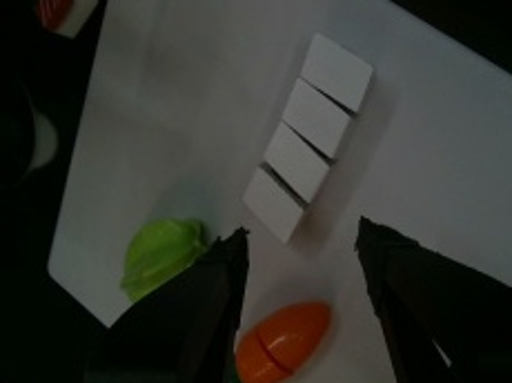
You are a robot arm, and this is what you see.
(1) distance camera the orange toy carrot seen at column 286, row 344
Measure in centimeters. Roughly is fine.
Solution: 24cm
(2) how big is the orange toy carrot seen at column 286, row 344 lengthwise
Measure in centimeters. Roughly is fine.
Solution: 7cm
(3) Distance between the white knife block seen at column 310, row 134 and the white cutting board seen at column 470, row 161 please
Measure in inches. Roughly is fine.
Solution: 4in
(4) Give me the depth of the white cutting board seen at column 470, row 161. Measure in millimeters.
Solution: 215mm
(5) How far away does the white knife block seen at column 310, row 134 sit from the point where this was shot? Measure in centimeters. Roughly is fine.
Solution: 20cm
